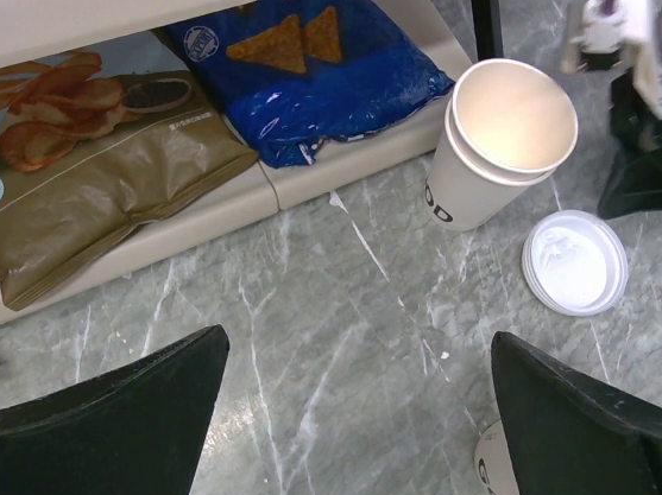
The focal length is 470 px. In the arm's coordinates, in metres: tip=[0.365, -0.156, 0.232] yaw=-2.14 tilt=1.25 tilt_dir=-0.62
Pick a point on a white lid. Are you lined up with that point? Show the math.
White lid: pixel (573, 258)
Going straight down, the gripper lands at: (321, 409)
Offset right in the picture ≈ 0.213 m
Offset up in the picture ≈ 0.134 m
Picture right, in the arm's axes = (cos(yaw), sin(yaw)) = (cos(-2.14), sin(-2.14)) = (-0.539, -0.842)
Picture up, in the arm's axes = (-sin(yaw), cos(yaw)) = (0.842, -0.539)
Move = offset right · picture right + offset up · picture up = 0.213 · (-0.539, -0.842) + 0.134 · (0.842, -0.539) = (-0.002, -0.252) m
Target = tip + move = (0.365, -0.156) + (-0.002, -0.252) = (0.363, -0.408) m
Distance to move = √((-0.002)² + (-0.252)²) = 0.252 m
Lined up (within 0.02 m)? 0.252 ≥ 0.02, so no
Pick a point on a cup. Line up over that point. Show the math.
Cup: pixel (510, 131)
Going straight down, the gripper lands at: (321, 409)
Offset right in the picture ≈ 0.119 m
Offset up in the picture ≈ 0.185 m
Picture right, in the arm's axes = (cos(yaw), sin(yaw)) = (cos(-2.14), sin(-2.14)) = (-0.539, -0.842)
Picture up, in the arm's axes = (-sin(yaw), cos(yaw)) = (0.842, -0.539)
Move = offset right · picture right + offset up · picture up = 0.119 · (-0.539, -0.842) + 0.185 · (0.842, -0.539) = (0.092, -0.200) m
Target = tip + move = (0.365, -0.156) + (0.092, -0.200) = (0.457, -0.356) m
Distance to move = √(0.092² + (-0.200)²) = 0.220 m
Lined up already (within 0.02 m)? 0.220 ≥ 0.02, so no
